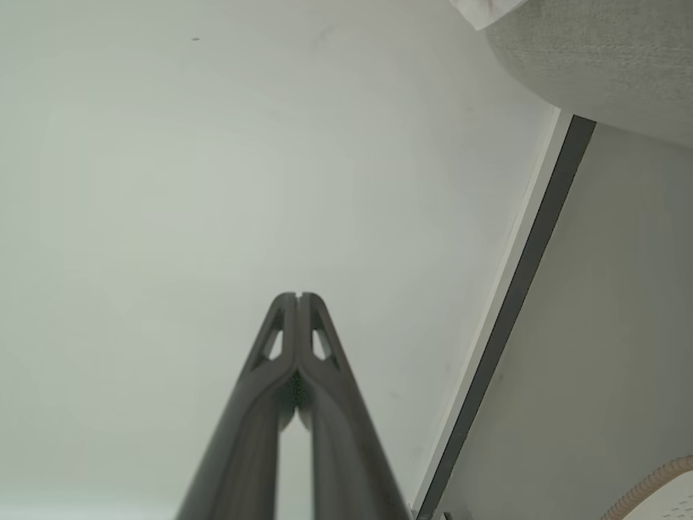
viewer distance to the spot at <295, 8> ... 54.0 cm
viewer distance to the spot at <153, 462> ... 84.8 cm
viewer distance to the spot at <30, 334> ... 67.5 cm
viewer distance to the spot at <686, 304> ... 52.6 cm
viewer distance to the spot at <520, 489> ... 77.7 cm
